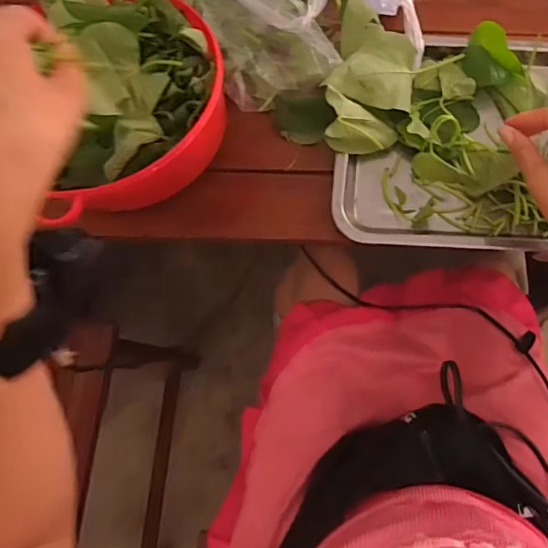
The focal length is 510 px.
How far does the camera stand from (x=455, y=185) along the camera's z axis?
1.551ft

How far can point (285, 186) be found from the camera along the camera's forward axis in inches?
20.52

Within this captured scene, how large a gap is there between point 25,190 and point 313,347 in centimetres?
41.5

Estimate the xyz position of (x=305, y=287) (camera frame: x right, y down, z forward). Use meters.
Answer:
(0.047, 0.013, 0.676)

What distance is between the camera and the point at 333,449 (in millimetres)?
604

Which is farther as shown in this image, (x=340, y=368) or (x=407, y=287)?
(x=407, y=287)

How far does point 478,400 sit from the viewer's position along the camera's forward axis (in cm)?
62.6

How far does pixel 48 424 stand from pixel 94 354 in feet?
1.45

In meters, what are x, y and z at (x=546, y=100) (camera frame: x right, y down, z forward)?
(0.286, -0.179, 0.464)

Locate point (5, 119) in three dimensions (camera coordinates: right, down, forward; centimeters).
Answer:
(-12.8, -8.0, 27.5)

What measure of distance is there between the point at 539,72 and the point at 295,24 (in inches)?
11.46

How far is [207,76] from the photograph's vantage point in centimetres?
45.4

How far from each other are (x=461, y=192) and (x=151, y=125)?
0.29m

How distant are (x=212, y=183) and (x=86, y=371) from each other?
1.272 feet

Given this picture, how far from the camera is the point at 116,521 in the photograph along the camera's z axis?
1154 millimetres

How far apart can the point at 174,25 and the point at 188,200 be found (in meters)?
0.16

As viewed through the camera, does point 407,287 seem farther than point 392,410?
Yes

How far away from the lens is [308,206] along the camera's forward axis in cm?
52.2

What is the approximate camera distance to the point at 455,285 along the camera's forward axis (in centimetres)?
68.0

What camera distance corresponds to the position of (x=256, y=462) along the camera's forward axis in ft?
2.09
